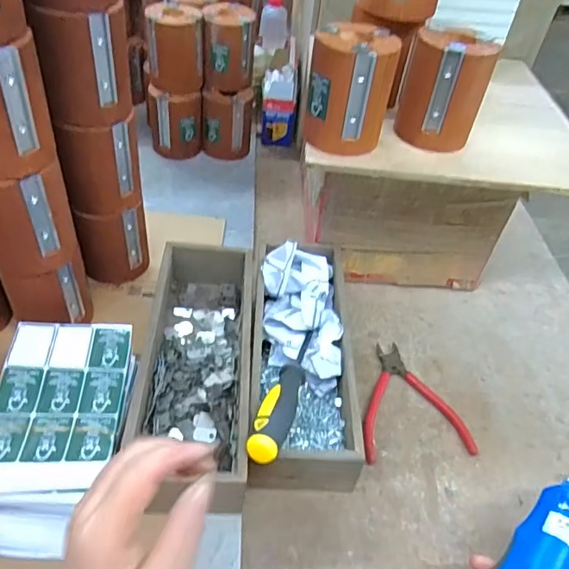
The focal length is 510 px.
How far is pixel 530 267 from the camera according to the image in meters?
0.71

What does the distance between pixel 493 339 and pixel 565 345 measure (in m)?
0.09

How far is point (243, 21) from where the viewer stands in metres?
0.74

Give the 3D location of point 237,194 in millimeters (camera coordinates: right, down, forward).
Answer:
(-72, -138, 784)

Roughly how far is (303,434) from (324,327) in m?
0.12

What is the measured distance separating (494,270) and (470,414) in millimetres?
241

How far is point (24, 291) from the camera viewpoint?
513 mm

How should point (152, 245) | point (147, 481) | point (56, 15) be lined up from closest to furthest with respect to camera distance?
point (147, 481) < point (56, 15) < point (152, 245)

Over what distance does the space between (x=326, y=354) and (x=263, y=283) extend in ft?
0.37

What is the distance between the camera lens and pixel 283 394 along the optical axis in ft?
1.49

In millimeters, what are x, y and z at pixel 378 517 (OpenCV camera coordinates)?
(83, 208, 458)

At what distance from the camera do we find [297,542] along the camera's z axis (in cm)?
43.7

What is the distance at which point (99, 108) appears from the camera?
480 mm

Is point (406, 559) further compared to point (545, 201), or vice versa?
point (545, 201)

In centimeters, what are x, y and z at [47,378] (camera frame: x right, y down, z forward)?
(-20.5, 8.1, 44.6)

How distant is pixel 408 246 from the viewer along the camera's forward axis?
0.63 m

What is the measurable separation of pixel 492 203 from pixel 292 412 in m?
0.33

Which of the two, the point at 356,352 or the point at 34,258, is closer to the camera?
the point at 34,258

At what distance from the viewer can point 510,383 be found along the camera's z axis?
581 millimetres

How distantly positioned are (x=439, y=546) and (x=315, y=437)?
139 mm

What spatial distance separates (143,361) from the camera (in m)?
0.47

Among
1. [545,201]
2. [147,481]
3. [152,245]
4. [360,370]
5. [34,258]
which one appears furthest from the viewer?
[545,201]

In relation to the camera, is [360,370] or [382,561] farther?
[360,370]
